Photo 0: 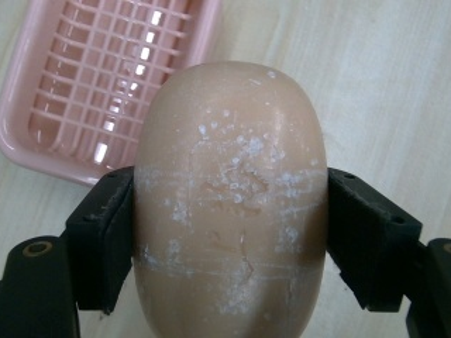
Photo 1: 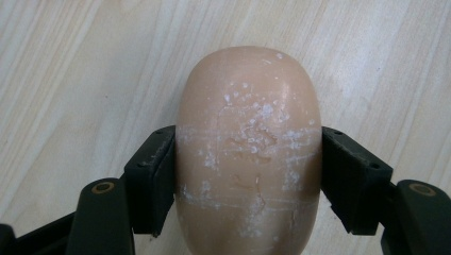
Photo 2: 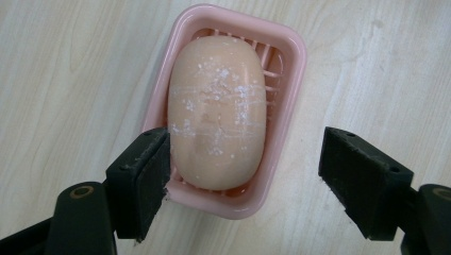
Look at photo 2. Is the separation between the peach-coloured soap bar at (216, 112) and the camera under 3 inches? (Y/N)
N.

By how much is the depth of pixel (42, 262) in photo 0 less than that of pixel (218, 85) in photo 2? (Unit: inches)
2.7

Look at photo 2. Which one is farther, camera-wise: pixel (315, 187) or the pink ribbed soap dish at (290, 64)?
pixel (315, 187)

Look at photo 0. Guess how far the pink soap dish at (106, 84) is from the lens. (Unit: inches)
6.0

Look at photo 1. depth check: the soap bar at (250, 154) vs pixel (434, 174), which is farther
pixel (434, 174)

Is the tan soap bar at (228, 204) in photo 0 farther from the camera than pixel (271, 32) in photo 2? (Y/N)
N.

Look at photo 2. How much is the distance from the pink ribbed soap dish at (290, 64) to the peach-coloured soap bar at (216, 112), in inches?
2.2

